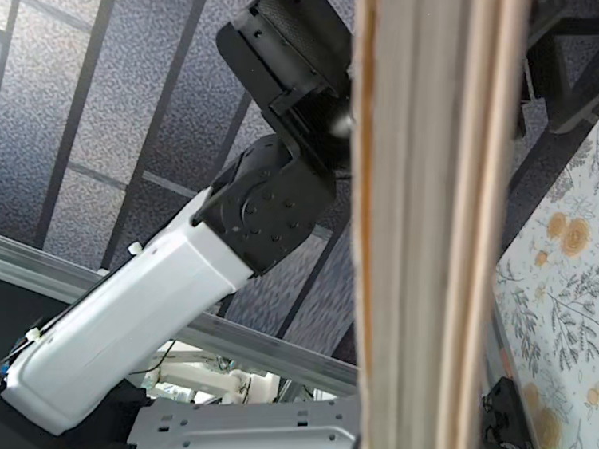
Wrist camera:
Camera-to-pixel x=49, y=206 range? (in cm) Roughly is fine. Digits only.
77
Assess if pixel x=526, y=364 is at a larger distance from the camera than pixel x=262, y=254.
yes
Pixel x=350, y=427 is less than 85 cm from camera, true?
yes
